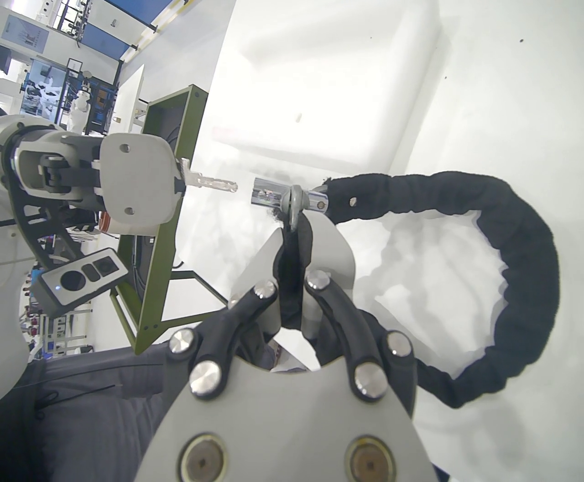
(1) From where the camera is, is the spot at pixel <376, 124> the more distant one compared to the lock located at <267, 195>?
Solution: Yep.
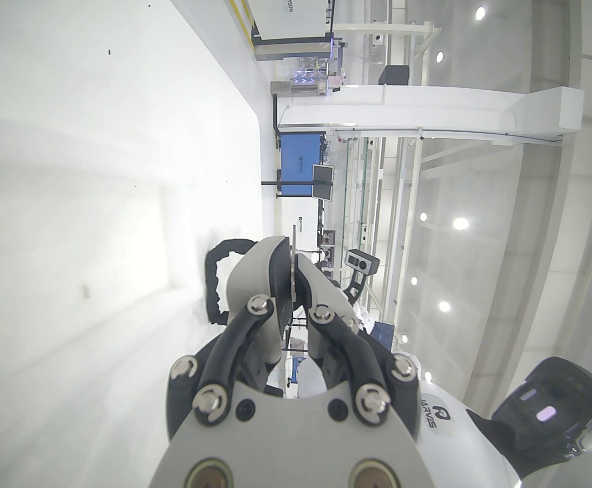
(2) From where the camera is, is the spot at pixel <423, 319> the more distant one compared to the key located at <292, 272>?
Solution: Yep.
